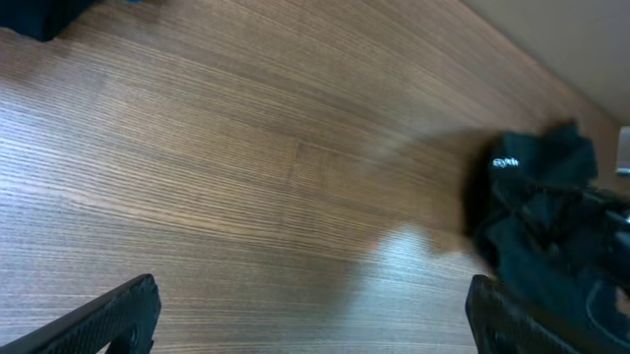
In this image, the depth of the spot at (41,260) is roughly 8.2 inches.
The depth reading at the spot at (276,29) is 12.1 inches.
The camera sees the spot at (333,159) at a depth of 12.9 inches.
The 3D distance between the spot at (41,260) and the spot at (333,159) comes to 9.5 inches.
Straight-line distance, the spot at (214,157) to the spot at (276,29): 5.6 inches.
